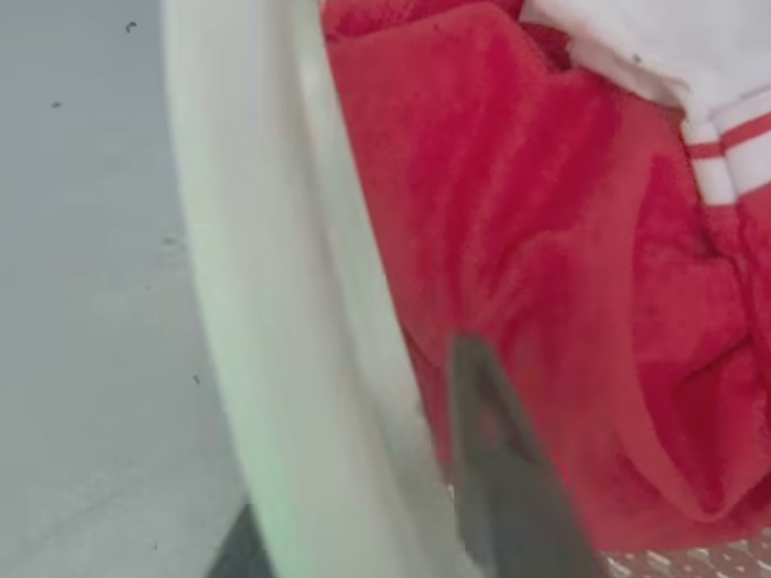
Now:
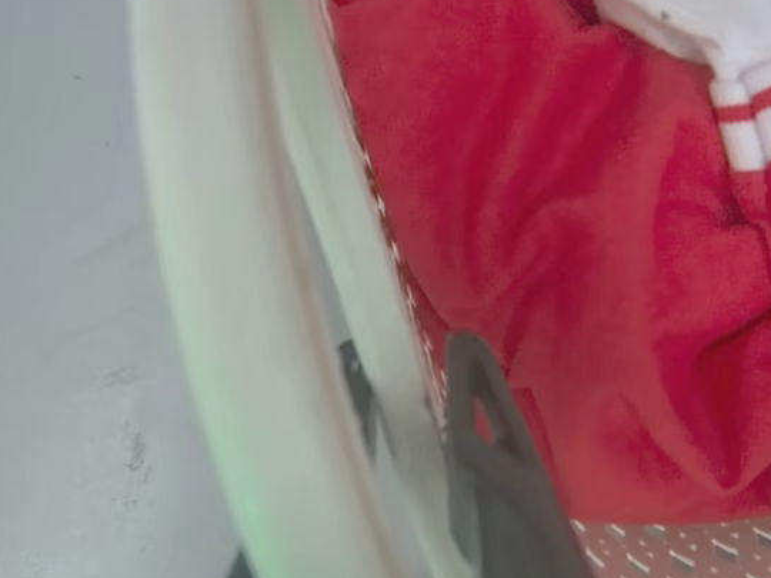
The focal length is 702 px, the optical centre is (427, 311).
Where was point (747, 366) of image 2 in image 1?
moved
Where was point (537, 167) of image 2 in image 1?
moved
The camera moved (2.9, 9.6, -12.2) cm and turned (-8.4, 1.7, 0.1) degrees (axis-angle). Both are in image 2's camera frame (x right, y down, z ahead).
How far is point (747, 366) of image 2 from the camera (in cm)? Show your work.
Same point in image 1: it moved, so can't triangulate
Depth ≈ 15.9 cm
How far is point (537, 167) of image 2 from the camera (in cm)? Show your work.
Same point in image 1: it moved, so can't triangulate
Depth ≈ 17.0 cm
